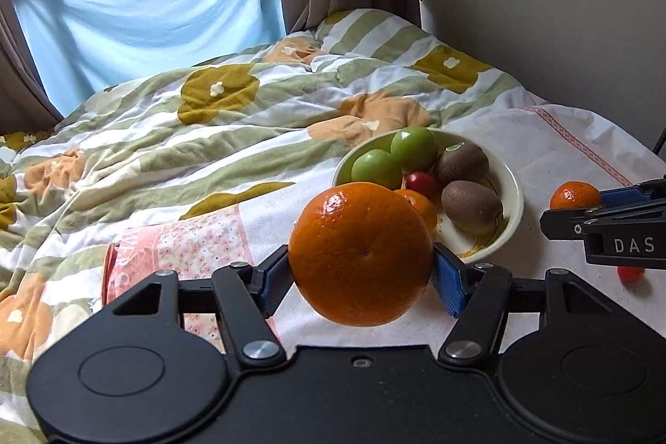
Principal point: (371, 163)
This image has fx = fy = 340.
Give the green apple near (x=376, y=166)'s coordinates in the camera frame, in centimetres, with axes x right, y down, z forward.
(1.5, -0.7, 34.7)
